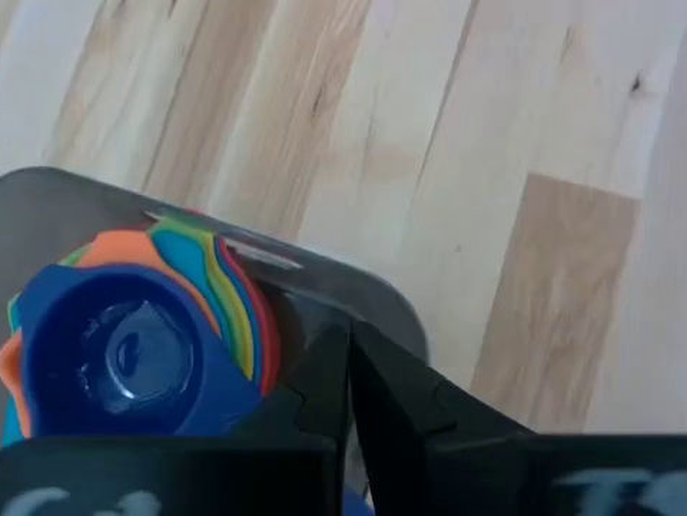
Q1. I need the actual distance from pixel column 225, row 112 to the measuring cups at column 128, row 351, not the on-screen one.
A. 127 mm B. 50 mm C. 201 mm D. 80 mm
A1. A.

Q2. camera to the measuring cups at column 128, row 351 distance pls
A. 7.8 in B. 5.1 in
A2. B.

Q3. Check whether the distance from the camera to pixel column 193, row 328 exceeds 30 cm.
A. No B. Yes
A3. A.

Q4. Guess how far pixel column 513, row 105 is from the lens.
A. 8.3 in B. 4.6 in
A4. A.

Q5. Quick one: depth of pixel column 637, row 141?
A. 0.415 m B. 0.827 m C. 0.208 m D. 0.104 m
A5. C.

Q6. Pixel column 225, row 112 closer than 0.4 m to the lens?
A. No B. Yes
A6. B.

